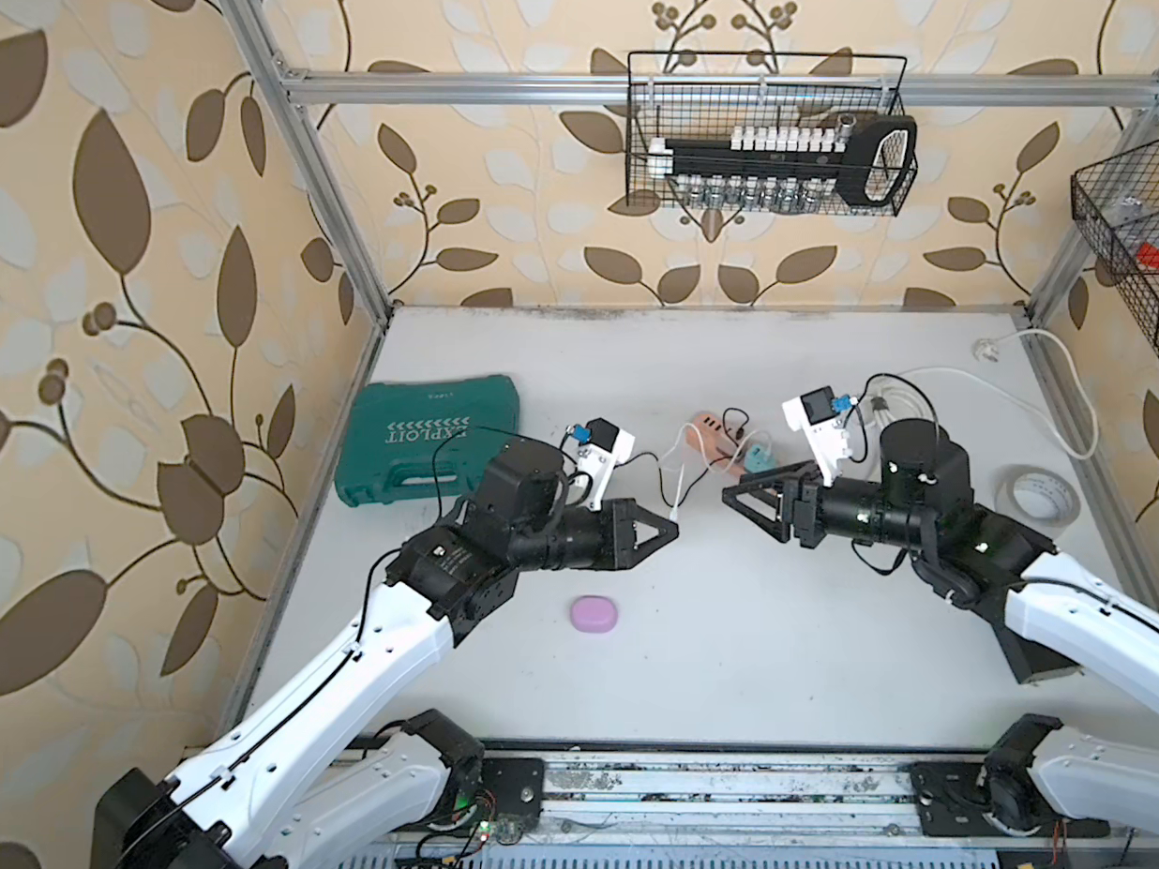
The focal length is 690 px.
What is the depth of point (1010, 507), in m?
0.94
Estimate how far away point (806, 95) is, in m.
0.92
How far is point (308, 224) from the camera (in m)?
1.07
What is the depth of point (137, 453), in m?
0.72
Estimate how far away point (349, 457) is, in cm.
98.6
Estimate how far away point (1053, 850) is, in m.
0.71
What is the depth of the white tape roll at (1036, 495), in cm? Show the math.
Physical span ≈ 11.3 cm
Edges: (994, 495), (1079, 495)
Apparent span = 1079 - 994 = 85 px
Distance from the camera = focal length · physical span / apparent span = 690 · 11.3 / 85 = 91.7 cm
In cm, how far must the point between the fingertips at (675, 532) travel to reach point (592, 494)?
11.2
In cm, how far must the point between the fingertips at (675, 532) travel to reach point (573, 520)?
13.1
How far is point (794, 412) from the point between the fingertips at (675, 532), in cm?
18.2
